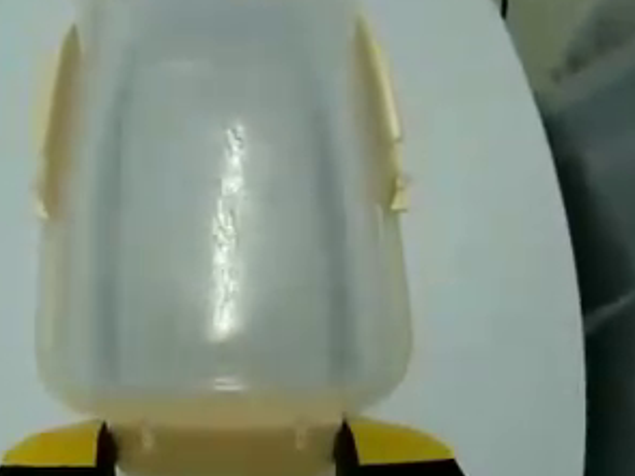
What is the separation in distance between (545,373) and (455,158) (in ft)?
0.408

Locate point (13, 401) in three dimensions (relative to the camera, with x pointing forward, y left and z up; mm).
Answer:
(160, 129, -76)

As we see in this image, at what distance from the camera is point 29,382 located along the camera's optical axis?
16.4 cm

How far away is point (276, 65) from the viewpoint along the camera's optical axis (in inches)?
8.35

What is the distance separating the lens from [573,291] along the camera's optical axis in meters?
0.230

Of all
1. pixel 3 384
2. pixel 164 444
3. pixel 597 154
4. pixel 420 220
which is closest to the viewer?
pixel 164 444

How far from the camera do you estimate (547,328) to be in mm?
220

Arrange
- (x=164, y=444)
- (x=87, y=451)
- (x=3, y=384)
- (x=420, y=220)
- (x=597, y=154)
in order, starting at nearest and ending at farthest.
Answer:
(x=87, y=451) → (x=164, y=444) → (x=3, y=384) → (x=420, y=220) → (x=597, y=154)

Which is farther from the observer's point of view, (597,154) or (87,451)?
(597,154)

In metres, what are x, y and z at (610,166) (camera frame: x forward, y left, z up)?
(0.243, -0.188, 0.040)

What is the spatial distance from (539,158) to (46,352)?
28.0 centimetres

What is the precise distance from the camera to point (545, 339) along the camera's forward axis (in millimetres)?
218

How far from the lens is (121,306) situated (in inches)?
6.60

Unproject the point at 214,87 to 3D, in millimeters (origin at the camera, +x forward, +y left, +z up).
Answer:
(205, 48, 72)

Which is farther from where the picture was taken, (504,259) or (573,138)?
(573,138)

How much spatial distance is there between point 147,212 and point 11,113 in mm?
107

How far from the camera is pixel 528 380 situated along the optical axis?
0.690ft

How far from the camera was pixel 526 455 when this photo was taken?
19.9cm

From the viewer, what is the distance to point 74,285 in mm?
168

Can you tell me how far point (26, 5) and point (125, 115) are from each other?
0.430 ft

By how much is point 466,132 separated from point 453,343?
0.376 feet

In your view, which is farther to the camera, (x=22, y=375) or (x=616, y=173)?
(x=616, y=173)

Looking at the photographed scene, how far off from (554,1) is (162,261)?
6.713ft
